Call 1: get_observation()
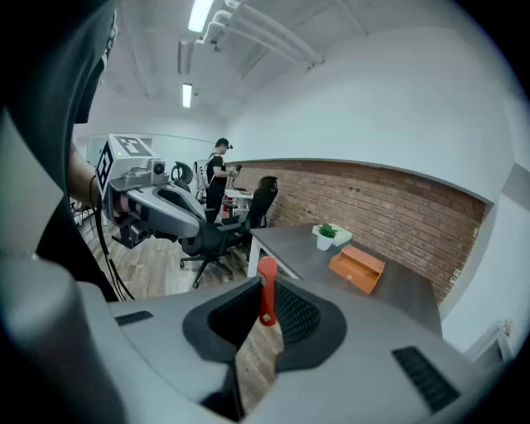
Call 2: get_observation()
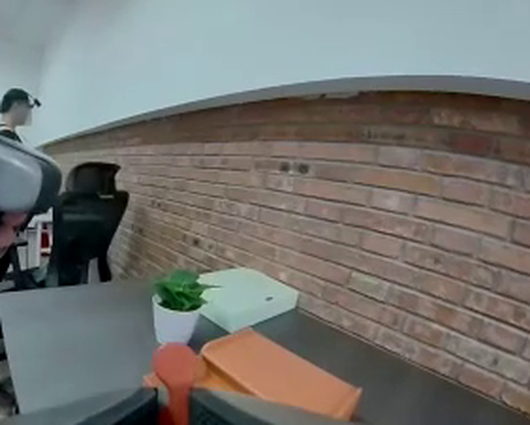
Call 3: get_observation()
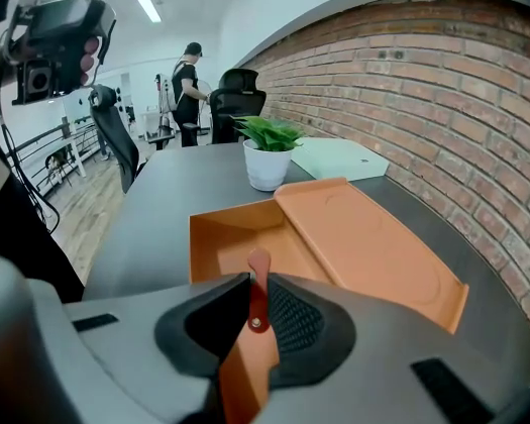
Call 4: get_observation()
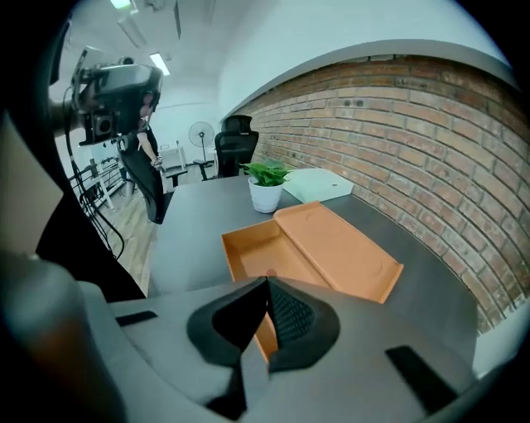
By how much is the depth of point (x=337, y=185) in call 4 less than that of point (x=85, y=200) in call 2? 655 millimeters
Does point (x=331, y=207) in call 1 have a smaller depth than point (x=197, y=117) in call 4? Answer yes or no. yes
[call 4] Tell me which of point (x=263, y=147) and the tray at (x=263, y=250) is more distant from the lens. point (x=263, y=147)
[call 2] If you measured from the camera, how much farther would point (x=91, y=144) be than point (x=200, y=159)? roughly 867 millimeters
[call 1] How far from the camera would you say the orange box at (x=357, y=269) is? roughly 572 millimeters
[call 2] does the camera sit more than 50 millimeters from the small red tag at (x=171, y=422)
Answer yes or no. yes
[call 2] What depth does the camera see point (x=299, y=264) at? roughly 959 millimeters
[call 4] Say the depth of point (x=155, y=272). roughly 210 millimeters
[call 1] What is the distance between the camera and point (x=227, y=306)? roughly 61 millimeters
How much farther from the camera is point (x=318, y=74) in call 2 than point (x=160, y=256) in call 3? 597 millimeters
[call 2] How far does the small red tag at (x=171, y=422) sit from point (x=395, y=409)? roughly 619 millimeters
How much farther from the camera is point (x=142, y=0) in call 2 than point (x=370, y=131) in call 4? 1023 millimeters
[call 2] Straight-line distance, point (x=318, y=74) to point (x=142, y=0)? roughly 1380 millimeters
